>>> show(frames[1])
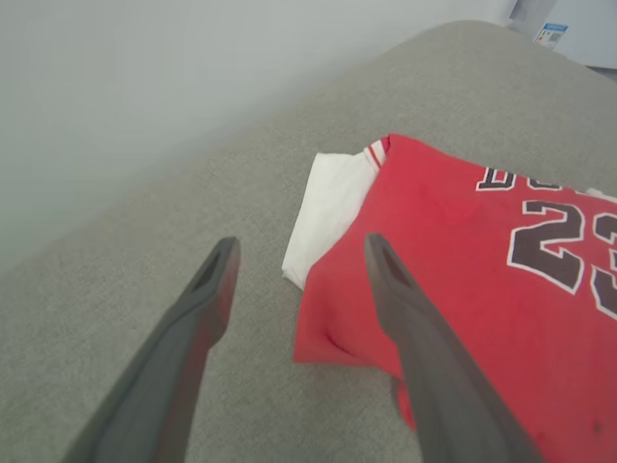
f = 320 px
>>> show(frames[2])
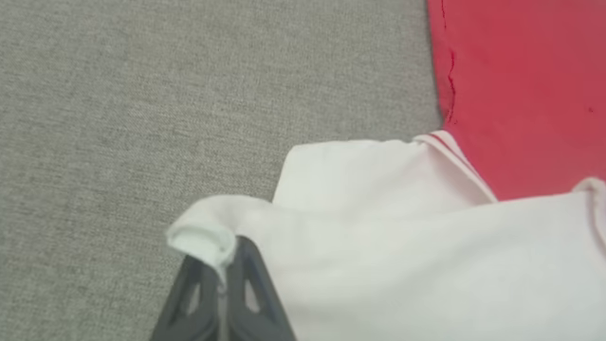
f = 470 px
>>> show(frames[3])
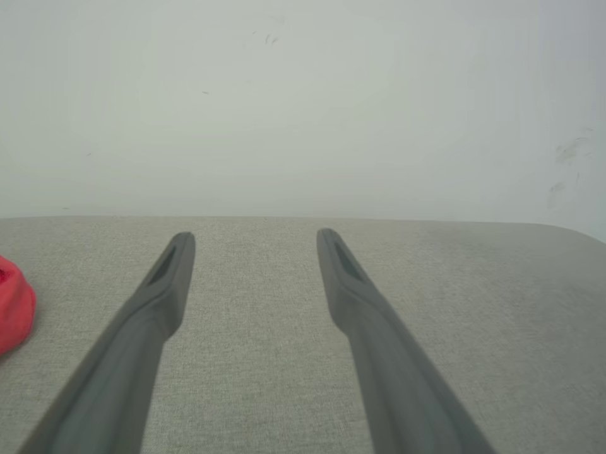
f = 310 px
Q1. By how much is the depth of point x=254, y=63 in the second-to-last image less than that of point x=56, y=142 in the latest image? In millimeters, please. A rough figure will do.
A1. 269 mm

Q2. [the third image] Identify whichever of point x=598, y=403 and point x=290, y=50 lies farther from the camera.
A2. Point x=290, y=50

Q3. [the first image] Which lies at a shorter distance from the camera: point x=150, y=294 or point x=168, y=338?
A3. Point x=168, y=338

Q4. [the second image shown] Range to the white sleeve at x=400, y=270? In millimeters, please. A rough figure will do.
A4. 127 mm

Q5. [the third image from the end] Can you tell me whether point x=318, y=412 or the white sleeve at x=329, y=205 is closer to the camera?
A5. Point x=318, y=412

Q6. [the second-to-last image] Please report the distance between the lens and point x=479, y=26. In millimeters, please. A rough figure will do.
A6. 282 mm

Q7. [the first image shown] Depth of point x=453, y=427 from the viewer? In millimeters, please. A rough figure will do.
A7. 54 mm

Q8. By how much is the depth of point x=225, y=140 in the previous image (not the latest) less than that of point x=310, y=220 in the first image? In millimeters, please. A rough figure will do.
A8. 72 mm

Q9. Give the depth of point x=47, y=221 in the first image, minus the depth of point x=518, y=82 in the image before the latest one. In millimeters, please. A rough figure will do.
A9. 145 mm

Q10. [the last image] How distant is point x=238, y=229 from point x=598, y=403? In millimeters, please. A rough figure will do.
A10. 390 mm

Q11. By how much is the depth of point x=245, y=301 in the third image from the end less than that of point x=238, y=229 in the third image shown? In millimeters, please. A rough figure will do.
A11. 191 mm

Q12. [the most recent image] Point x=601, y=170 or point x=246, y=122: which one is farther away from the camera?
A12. Point x=601, y=170

